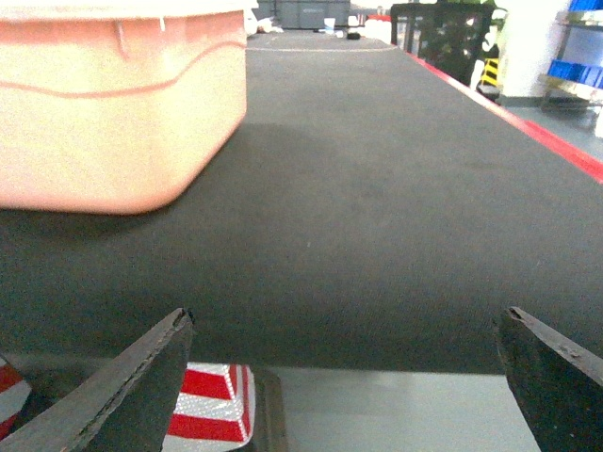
Which way, and how far, should the hand shift sideways to be centered on the box located at [122, 93]? (in centimeters) Answer: 12.9 to the left
Let me know the depth of the box located at [122, 93]. (in centimeters) Leave out the unit. Answer: 23.7
In this wrist-cam shot, should you move up or down to point straight at the box located at [122, 93]? Answer: up
